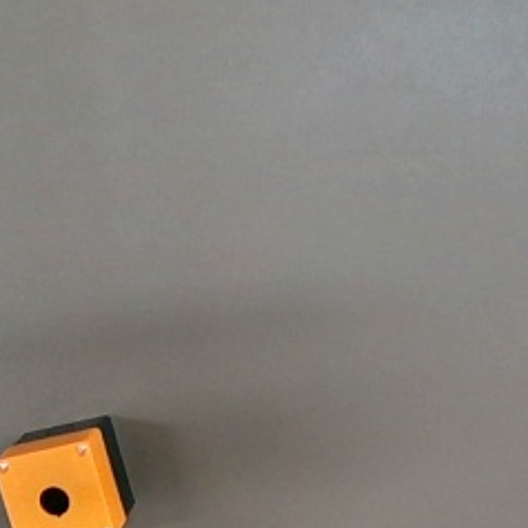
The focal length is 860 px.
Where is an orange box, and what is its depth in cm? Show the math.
Pixel: (63, 486)
Edges: (5, 505), (125, 472)
Size in pixels = √((125 - 5)² + (505 - 472)²) = 124 px
Actual size ≈ 8.7 cm
Depth = focal length · actual size / size in pixels = 860 · 8.7 / 124 = 60.3 cm
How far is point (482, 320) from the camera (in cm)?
65.6
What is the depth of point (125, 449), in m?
0.674
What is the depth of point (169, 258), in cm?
64.7
